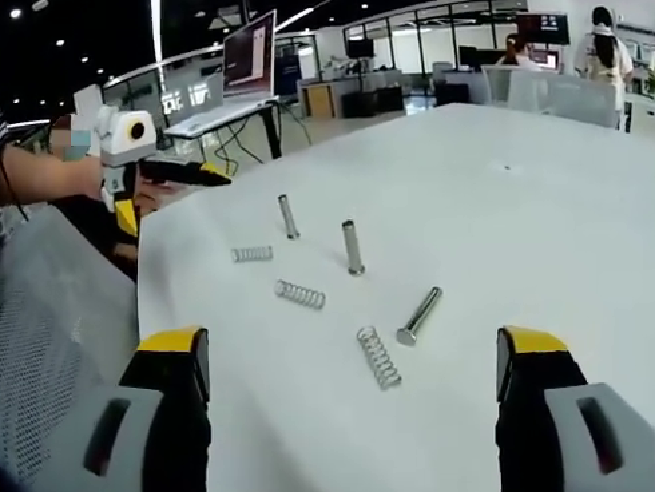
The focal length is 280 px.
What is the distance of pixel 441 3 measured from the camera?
3.540m

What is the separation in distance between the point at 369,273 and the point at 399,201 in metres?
0.182

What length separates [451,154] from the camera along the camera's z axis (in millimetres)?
598

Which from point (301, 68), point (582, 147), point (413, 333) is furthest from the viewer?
point (301, 68)

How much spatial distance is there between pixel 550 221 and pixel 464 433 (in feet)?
1.032

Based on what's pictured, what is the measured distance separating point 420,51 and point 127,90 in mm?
5866

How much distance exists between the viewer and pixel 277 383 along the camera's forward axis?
7.91 inches

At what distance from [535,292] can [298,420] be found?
0.771 feet

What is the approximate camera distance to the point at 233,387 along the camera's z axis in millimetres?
201

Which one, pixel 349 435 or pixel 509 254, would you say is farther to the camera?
pixel 509 254

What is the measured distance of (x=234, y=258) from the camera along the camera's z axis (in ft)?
1.205

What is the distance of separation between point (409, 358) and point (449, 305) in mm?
68

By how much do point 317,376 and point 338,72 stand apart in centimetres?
563.9

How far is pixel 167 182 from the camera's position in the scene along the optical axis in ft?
1.098

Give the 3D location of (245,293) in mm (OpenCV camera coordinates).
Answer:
(-91, 54, 304)

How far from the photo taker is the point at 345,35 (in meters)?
4.839

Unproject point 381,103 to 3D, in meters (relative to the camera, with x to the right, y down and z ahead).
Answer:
(0.926, -2.457, 4.403)

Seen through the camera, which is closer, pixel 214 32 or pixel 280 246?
pixel 280 246

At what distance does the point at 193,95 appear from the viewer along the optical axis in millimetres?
4375

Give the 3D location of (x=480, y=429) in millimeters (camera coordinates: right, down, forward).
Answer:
(95, 122, 134)

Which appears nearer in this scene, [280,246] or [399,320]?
[399,320]

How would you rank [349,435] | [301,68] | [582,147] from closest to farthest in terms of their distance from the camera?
[349,435], [582,147], [301,68]

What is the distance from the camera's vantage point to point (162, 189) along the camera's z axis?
1.112ft
